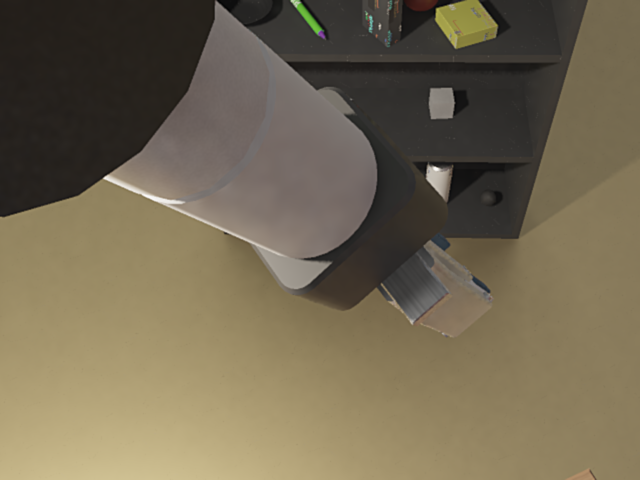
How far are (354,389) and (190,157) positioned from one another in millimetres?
1394

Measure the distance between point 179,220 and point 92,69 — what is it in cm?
168.2

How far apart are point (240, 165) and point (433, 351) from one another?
1426 mm

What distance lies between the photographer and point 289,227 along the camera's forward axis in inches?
8.59

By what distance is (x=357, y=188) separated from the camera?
0.230 metres

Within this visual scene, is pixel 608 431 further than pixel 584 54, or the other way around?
pixel 584 54

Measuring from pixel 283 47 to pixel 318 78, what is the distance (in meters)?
0.287

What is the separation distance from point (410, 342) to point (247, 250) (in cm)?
41.5

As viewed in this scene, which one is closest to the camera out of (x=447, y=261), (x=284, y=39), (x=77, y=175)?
(x=77, y=175)

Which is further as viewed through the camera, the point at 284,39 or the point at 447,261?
the point at 284,39

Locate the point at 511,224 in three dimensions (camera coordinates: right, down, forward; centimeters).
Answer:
(41.9, -3.4, 171.7)

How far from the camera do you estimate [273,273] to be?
255 mm

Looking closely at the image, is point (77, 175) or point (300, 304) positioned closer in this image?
point (77, 175)

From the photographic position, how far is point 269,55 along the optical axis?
18.9 centimetres

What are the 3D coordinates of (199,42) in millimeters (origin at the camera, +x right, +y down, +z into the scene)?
(-22, -35, 140)

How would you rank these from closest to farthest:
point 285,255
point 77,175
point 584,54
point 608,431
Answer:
1. point 77,175
2. point 285,255
3. point 608,431
4. point 584,54

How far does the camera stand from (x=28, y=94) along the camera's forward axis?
0.391ft

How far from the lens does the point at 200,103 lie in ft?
0.533

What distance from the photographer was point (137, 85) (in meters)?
0.135

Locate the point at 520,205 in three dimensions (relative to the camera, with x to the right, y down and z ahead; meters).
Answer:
(0.415, -0.071, 1.624)

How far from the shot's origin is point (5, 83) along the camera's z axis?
115 millimetres

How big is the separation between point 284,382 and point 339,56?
63.7cm

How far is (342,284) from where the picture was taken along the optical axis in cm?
25.8
